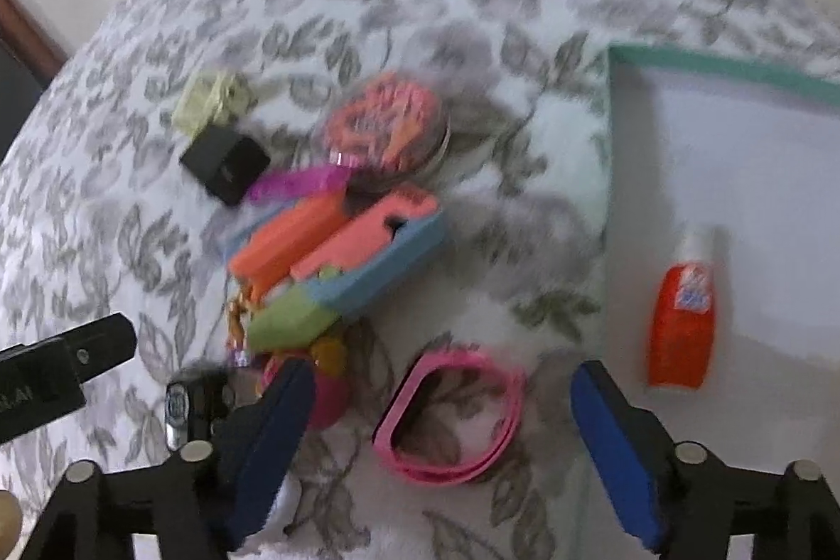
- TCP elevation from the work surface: 0.06 metres
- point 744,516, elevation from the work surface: 0.11 metres
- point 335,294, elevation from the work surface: 0.04 metres
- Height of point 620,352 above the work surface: 0.00 metres
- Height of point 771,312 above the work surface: 0.00 metres
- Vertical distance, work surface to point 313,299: 0.03 metres
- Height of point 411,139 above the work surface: 0.03 metres
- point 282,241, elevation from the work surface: 0.03 metres
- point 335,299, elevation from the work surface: 0.03 metres
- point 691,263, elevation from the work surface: 0.02 metres
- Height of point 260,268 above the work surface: 0.04 metres
